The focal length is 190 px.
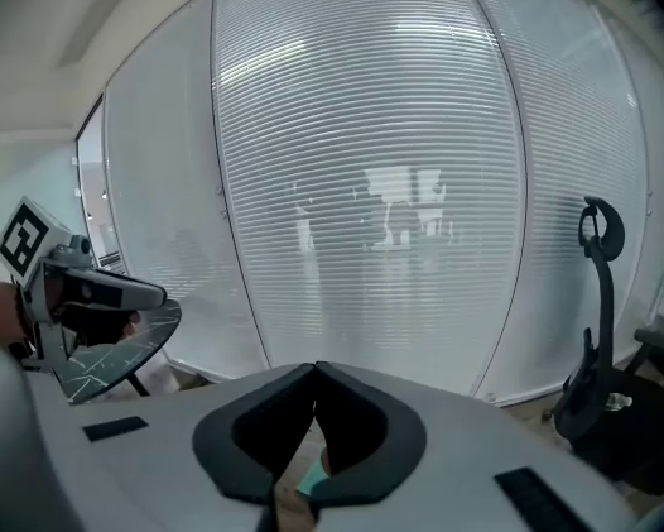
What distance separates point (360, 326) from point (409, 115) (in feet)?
2.493

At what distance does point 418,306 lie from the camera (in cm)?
66.8

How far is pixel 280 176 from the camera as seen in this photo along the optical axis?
24.05 inches

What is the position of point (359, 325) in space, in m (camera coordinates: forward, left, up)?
(0.738, -0.110, -0.236)

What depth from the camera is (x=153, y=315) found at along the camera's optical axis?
0.660 meters

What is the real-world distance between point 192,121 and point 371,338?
3.897 feet

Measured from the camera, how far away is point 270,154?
1.935ft

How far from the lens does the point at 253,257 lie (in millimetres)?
731

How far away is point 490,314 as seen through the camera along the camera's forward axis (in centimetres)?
61.9

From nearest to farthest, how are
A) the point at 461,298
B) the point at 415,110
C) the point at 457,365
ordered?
1. the point at 415,110
2. the point at 461,298
3. the point at 457,365

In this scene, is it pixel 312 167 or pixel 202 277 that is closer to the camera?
pixel 312 167

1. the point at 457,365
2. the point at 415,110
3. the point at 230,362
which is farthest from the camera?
the point at 230,362

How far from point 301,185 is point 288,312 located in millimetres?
512

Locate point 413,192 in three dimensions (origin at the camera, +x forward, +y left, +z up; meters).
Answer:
(0.559, -0.257, 0.230)

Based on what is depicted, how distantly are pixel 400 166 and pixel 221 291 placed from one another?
2.932ft

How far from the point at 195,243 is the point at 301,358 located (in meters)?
0.743

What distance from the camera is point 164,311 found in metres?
0.696

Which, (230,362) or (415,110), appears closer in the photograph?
(415,110)

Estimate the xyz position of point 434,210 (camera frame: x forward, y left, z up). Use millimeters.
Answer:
(562, -329, 177)

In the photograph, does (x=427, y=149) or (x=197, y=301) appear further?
(x=197, y=301)

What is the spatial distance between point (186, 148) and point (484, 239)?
1.214 m

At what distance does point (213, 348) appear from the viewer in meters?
0.976

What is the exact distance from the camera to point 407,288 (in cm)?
65.7
